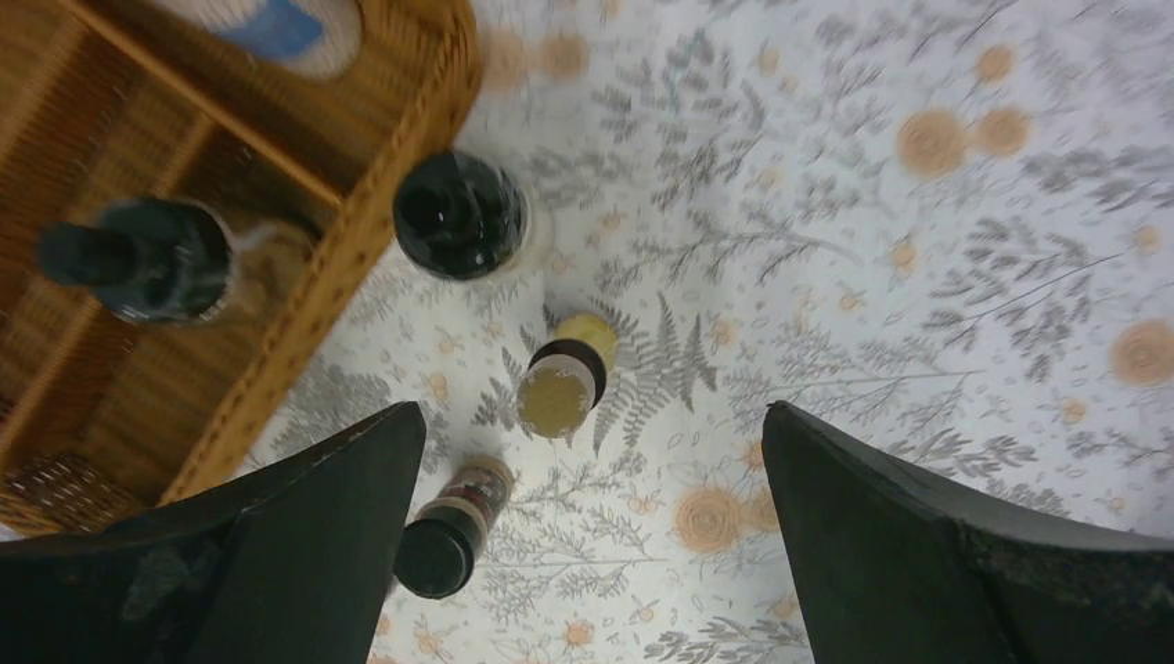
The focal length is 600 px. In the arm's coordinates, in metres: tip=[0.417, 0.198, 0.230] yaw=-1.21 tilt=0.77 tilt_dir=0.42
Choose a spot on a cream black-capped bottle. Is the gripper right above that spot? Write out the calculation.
Cream black-capped bottle: at (572, 363)
Where the gripper would land: (615, 330)
Gap right in the picture: about -0.013 m
Gap up in the picture: about 0.000 m
Picture right, in the arm's axes = (cos(yaw), sin(yaw)) = (cos(-1.21), sin(-1.21)) = (0.353, -0.936)
Picture up, in the arm's axes = (-sin(yaw), cos(yaw)) = (0.936, 0.353)
Move = gap right * picture right + gap up * picture up = -0.013 * (0.353, -0.936) + 0.000 * (0.936, 0.353) = (-0.005, 0.012) m
Goal = tip + move = (0.417, 0.198) + (-0.005, 0.012) = (0.412, 0.210) m
Length of the move = sqrt((-0.005)^2 + 0.012^2) = 0.013 m
Lined up (within 0.02 m)? 0.013 < 0.02, so yes
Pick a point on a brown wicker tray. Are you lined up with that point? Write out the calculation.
Brown wicker tray: at (144, 111)
Where the gripper would land: (615, 330)
Gap right in the picture: about -0.292 m
Gap up in the picture: about 0.138 m
Picture right, in the arm's axes = (cos(yaw), sin(yaw)) = (cos(-1.21), sin(-1.21)) = (0.353, -0.936)
Picture up, in the arm's axes = (-sin(yaw), cos(yaw)) = (0.936, 0.353)
Move = gap right * picture right + gap up * picture up = -0.292 * (0.353, -0.936) + 0.138 * (0.936, 0.353) = (0.026, 0.322) m
Goal = tip + move = (0.417, 0.198) + (0.026, 0.322) = (0.443, 0.520) m
Length of the move = sqrt(0.026^2 + 0.322^2) = 0.323 m
Lined up (within 0.02 m)? 0.323 >= 0.02, so no
